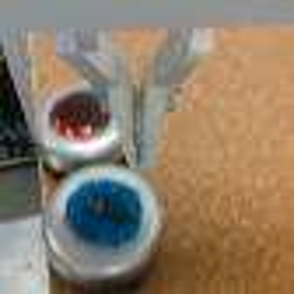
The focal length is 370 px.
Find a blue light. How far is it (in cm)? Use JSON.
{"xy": [103, 215], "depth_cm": 19.9}
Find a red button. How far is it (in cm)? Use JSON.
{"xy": [78, 117], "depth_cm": 24.2}
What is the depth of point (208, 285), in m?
0.223
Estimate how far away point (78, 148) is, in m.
0.234
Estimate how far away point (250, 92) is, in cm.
31.9
